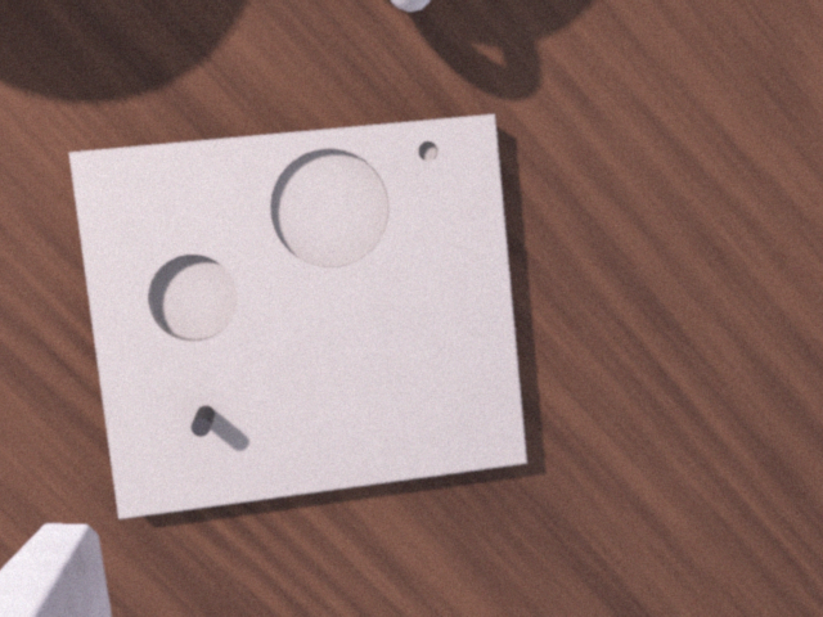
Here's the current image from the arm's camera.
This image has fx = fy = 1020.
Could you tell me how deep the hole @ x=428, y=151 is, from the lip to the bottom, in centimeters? Roughly 0.5 centimetres.
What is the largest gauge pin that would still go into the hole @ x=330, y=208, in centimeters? Roughly 3.7 centimetres.
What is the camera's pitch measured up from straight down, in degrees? Roughly 9°.
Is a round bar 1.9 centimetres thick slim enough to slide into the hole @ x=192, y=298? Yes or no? Yes.
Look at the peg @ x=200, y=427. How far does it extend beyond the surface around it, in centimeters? Roughly 2.0 centimetres.
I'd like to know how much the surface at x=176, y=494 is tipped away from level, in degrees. Roughly 0°.
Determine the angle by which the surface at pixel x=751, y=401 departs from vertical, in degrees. Roughly 90°.
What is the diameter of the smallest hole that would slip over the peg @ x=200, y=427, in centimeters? Roughly 0.6 centimetres.
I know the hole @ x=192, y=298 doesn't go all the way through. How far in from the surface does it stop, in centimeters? Roughly 0.8 centimetres.
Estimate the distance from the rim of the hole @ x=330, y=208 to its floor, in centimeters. Roughly 0.5 centimetres.
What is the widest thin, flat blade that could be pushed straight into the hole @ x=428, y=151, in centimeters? Roughly 0.6 centimetres.
